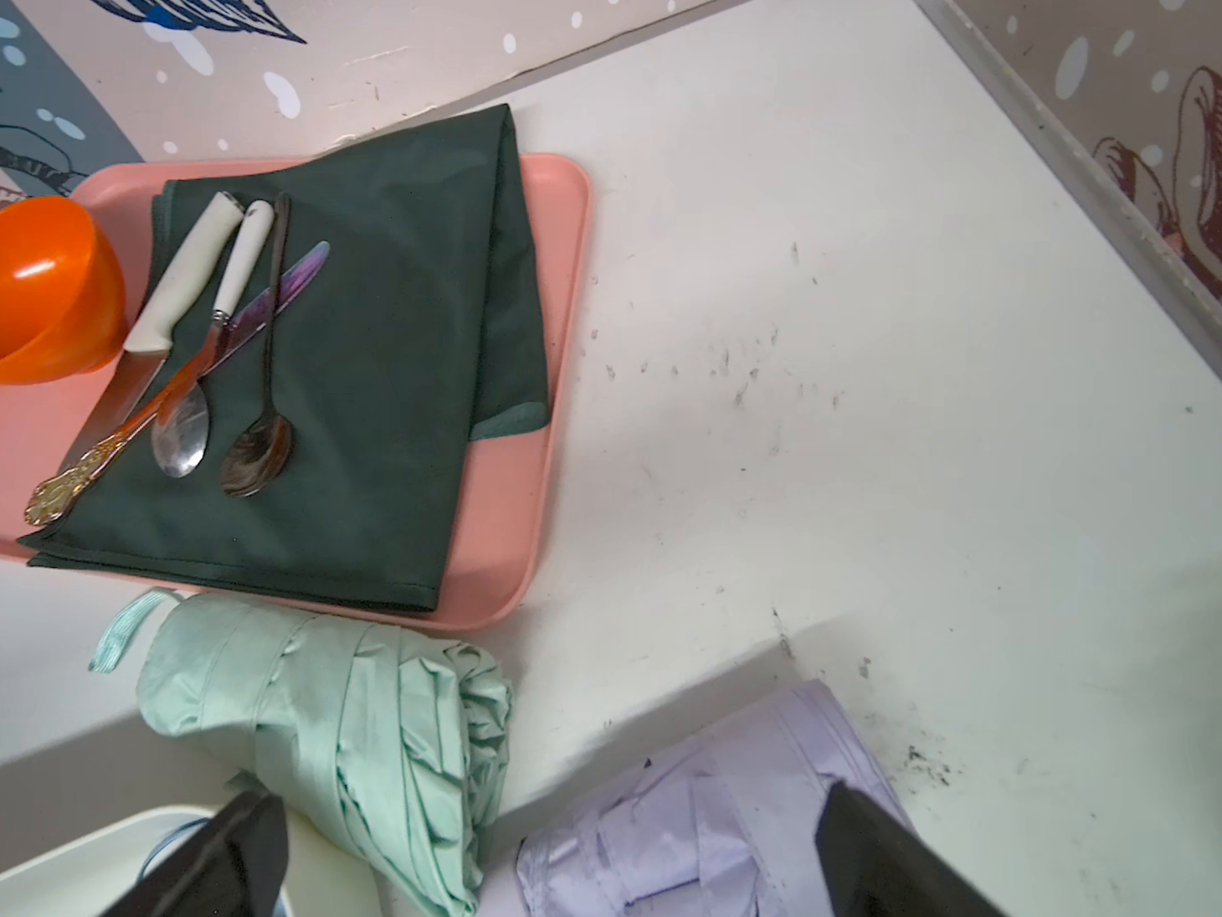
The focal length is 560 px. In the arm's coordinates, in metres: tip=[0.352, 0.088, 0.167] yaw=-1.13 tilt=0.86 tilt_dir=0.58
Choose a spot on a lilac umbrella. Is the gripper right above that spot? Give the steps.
Lilac umbrella: pixel (685, 869)
Where the gripper would land: (606, 772)
Error right in the picture: about 0.027 m
Error up in the picture: about -0.026 m
Picture right, in the arm's axes = (cos(yaw), sin(yaw)) = (cos(-1.13), sin(-1.13)) = (0.427, -0.904)
Picture up, in the arm's axes = (-sin(yaw), cos(yaw)) = (0.904, 0.427)
Move = error right * picture right + error up * picture up = 0.027 * (0.427, -0.904) + (-0.026) * (0.904, 0.427) = (-0.012, -0.036) m
New position = tip + move = (0.352, 0.088) + (-0.012, -0.036) = (0.340, 0.052) m
Distance to move = sqrt((-0.012)^2 + (-0.036)^2) = 0.038 m
Lined up (within 0.02 m)? 0.038 >= 0.02, so no
